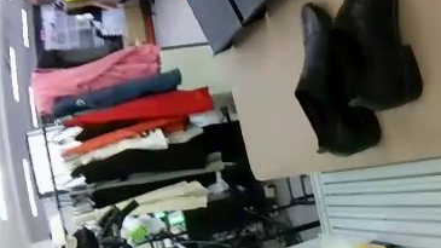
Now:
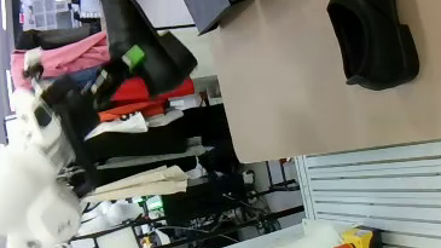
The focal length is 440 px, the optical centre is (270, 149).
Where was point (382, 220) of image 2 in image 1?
[395, 235]
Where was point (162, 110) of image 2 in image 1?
[182, 127]
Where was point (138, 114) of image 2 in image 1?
[158, 131]
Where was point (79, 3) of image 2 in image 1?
[100, 20]
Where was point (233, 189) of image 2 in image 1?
[254, 203]
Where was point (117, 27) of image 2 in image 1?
moved
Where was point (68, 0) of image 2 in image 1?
[89, 17]
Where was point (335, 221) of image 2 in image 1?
[349, 237]
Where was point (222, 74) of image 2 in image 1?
[237, 92]
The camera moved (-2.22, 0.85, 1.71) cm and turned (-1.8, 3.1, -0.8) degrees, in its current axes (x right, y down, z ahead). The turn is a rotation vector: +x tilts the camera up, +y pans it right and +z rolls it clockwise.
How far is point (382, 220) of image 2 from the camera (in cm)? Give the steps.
Same point in image 1: (395, 235)
Lens distortion: too large to triangulate
Depth by eye ≈ 92.0 cm
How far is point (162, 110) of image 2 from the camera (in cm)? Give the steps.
Same point in image 1: (182, 127)
Lens distortion: small
Corrected for the turn = (182, 127) rotated by (1.8, -3.1, 0.8) degrees = (157, 111)
Parallax in x = 157 - 162 = -5 px, too small to triangulate
Depth by eye ≈ 225.7 cm
